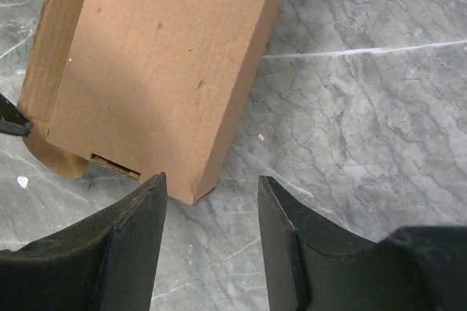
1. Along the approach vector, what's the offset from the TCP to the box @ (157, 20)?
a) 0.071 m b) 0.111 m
a
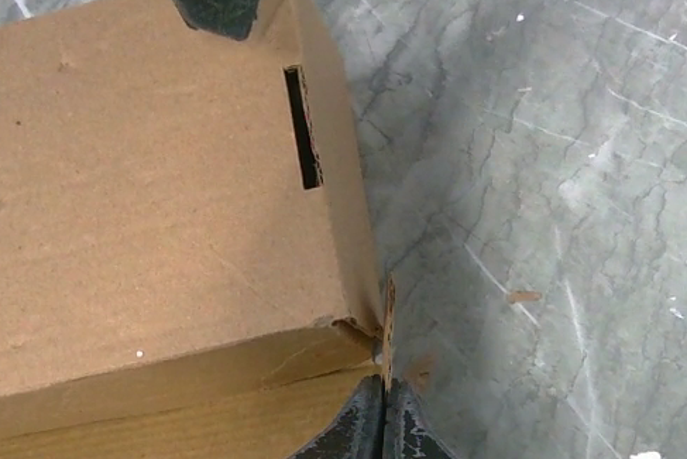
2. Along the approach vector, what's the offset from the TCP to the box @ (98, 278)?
0.010 m
